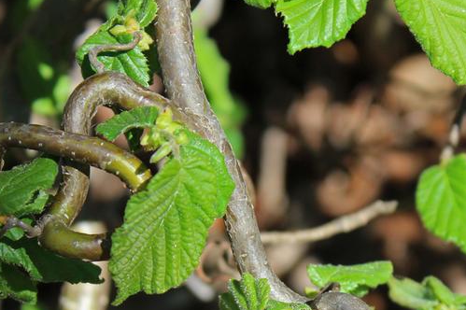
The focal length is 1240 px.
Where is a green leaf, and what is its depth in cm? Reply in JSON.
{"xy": [171, 220], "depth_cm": 34.6}
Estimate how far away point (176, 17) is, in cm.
37.8
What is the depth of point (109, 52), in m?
0.38
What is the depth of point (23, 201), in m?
0.35
